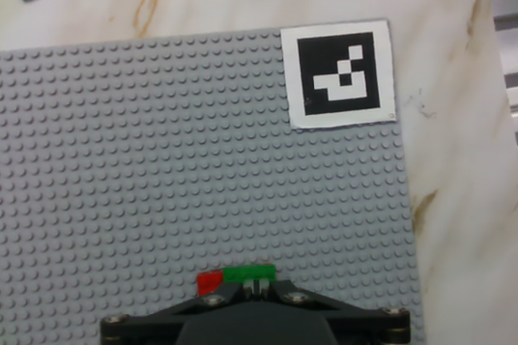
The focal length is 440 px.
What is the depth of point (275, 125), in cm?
28.5
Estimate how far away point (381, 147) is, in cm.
29.0
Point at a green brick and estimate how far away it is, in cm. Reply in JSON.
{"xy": [237, 273], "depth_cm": 26.8}
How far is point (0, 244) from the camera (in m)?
0.269
